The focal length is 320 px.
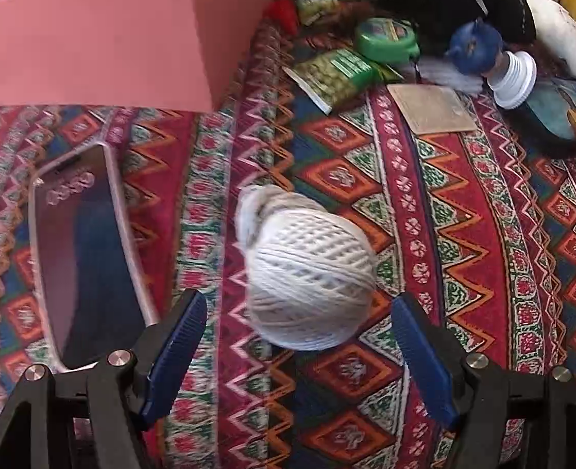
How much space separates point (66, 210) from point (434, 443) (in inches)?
10.86

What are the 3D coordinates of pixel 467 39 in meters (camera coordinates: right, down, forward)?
(0.153, -0.162, 0.200)

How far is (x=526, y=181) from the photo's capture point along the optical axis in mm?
210

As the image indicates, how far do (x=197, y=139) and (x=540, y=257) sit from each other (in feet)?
0.889

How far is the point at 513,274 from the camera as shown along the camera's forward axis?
0.178 meters

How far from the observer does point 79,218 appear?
18.1cm

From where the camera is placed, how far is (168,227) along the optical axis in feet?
0.605

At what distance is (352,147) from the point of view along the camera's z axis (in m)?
0.214

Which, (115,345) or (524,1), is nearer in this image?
(115,345)

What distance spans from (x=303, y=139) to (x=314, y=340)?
5.44 inches

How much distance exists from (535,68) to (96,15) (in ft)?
1.123

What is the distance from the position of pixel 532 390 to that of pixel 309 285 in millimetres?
90

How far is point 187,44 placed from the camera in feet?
0.532

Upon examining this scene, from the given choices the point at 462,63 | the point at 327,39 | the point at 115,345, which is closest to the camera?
the point at 115,345

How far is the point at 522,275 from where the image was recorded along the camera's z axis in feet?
0.582

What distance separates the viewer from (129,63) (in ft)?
0.581

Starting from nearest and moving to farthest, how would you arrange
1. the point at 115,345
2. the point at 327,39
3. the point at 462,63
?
1. the point at 115,345
2. the point at 462,63
3. the point at 327,39

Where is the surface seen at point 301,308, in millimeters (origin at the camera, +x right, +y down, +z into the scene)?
(5, 30, 127)

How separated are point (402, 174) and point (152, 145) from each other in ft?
0.585

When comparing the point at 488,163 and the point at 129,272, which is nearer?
the point at 129,272

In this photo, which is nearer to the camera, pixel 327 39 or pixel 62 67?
pixel 62 67

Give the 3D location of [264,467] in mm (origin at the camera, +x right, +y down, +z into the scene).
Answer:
(-13, 122, 133)

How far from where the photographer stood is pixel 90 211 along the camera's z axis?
0.184m
